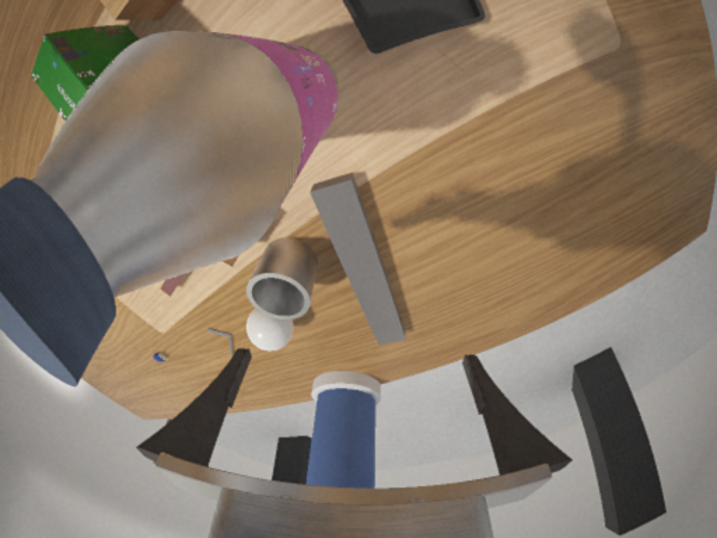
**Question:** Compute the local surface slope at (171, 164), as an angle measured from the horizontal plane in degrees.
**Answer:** 61

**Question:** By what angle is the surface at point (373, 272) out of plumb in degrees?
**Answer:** 89

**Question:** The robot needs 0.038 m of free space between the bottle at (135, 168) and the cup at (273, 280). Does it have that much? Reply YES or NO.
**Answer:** YES

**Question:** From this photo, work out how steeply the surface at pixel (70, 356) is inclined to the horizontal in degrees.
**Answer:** 89

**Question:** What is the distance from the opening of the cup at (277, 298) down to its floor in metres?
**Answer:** 0.035

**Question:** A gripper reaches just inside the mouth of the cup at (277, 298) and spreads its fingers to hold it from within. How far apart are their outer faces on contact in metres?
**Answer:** 0.038

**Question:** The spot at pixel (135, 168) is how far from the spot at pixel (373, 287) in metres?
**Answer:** 0.198

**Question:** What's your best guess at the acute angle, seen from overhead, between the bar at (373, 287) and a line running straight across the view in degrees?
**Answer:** 72

